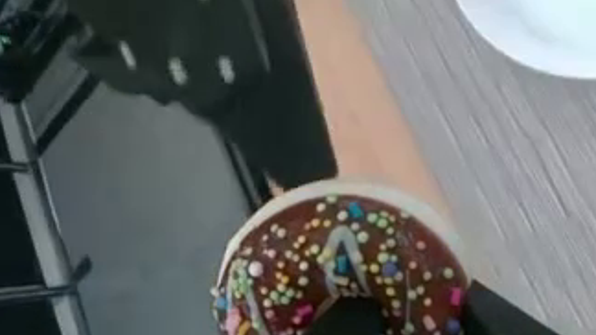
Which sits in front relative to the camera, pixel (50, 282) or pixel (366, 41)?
pixel (366, 41)
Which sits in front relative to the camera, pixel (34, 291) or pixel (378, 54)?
pixel (378, 54)
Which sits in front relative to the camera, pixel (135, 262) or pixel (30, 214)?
pixel (135, 262)
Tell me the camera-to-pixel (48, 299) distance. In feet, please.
8
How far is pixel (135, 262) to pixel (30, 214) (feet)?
2
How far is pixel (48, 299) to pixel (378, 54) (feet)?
7
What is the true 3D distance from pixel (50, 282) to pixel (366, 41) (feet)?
7
